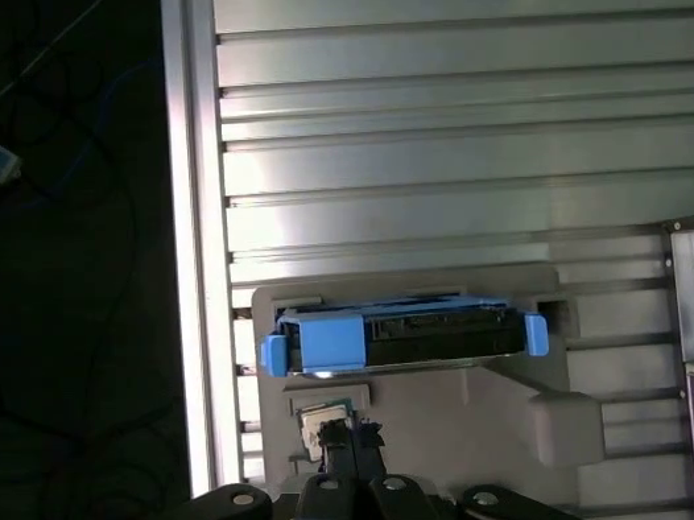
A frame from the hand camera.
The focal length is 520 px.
[request] Of the grey holder at (488, 416) and the surface at (110, 309), which one is farther from the camera?
[reply] The surface at (110, 309)
[request] What's the range from the camera to the surface at (581, 29)?
[reply] 0.389 metres
[request] How far does the camera sit from the ribbed metal counter at (422, 132)?
[reply] 0.377 metres
